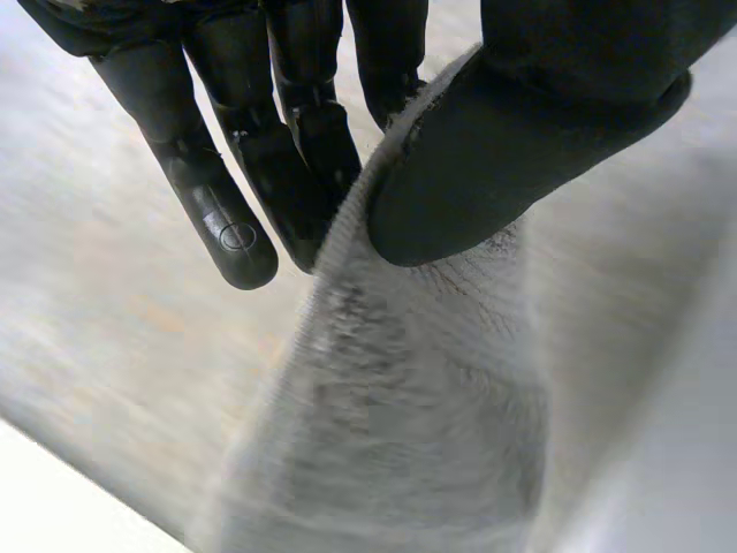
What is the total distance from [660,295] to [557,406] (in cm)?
19.4

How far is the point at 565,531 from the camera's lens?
0.546 meters

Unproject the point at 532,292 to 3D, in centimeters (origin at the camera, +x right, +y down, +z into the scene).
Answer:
(21.2, 1.5, 58.7)

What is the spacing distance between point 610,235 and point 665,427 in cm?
24.8

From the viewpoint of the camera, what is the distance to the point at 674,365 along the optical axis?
56.2 cm

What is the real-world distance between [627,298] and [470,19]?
0.449 m

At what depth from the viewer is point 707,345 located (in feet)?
1.842

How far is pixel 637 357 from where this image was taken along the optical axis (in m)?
0.566

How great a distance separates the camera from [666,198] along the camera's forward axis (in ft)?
1.933

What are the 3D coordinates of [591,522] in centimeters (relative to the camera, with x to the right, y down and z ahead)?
(26.9, 29.4, 54.4)

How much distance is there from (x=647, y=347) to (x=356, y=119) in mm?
492

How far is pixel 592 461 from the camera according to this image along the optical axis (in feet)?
1.817

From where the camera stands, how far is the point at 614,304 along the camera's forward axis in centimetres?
57.7

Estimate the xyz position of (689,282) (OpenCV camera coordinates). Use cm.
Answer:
(40.9, 0.3, 57.3)

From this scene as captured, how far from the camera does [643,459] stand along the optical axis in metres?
0.550

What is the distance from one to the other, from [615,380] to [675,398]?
74mm

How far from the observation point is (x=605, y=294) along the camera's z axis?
579mm

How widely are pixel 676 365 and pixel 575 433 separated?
15.4 centimetres
